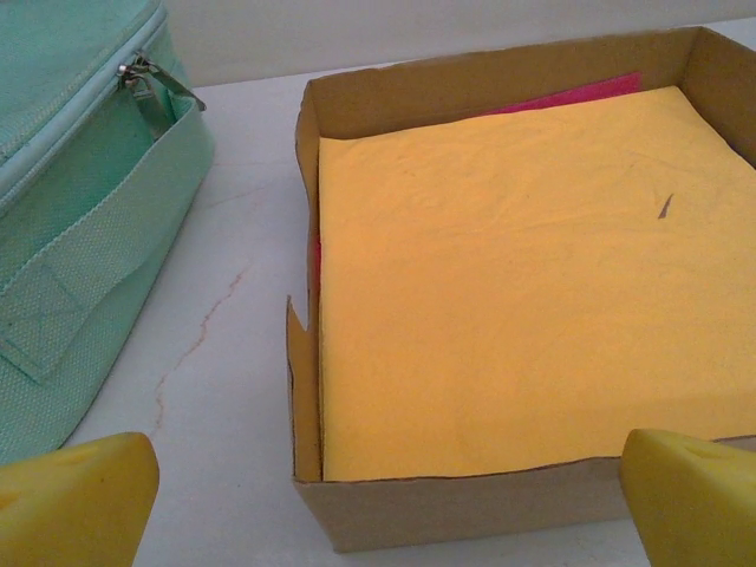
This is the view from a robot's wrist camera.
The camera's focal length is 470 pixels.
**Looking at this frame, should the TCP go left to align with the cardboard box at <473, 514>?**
no

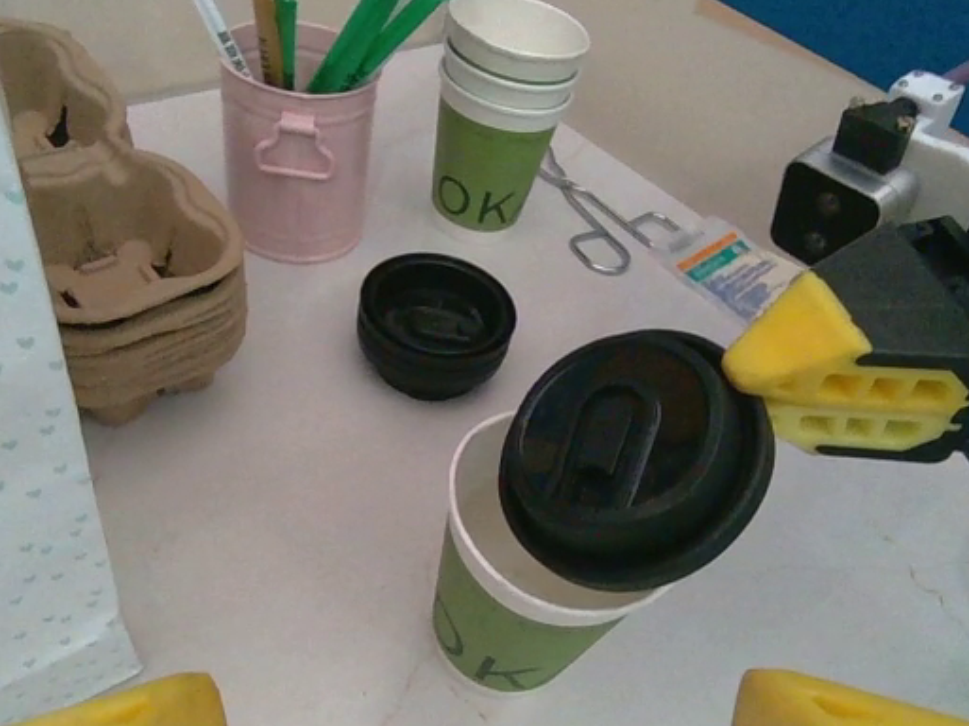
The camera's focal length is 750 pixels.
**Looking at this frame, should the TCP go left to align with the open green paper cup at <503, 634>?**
no

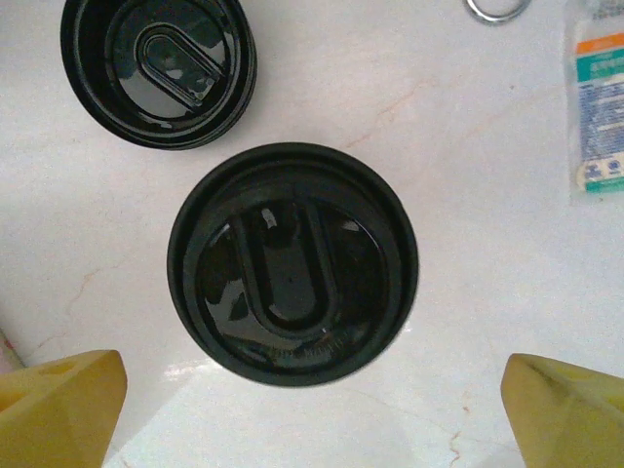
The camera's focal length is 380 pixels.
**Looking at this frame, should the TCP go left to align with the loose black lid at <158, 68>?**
yes

